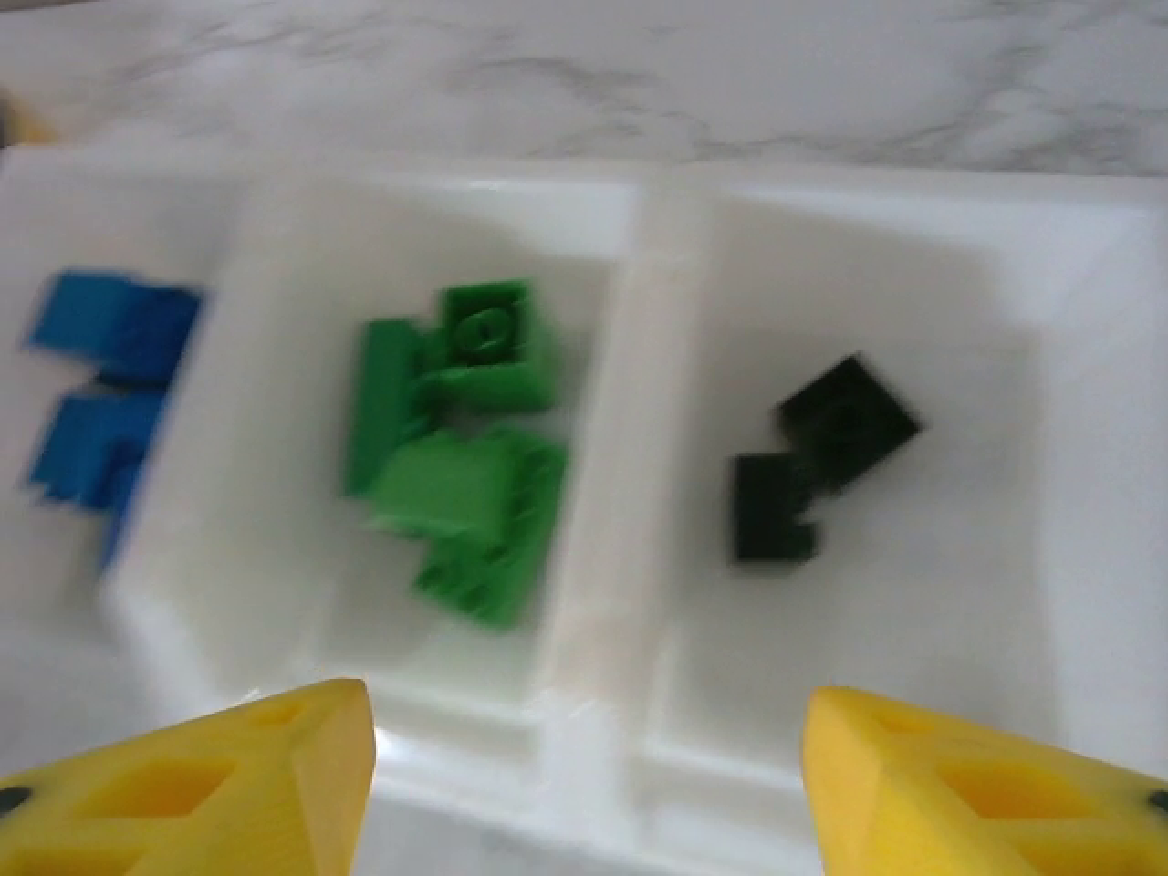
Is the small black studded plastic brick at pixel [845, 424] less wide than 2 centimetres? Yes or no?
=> no
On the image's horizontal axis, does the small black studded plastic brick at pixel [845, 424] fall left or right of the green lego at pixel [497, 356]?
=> right
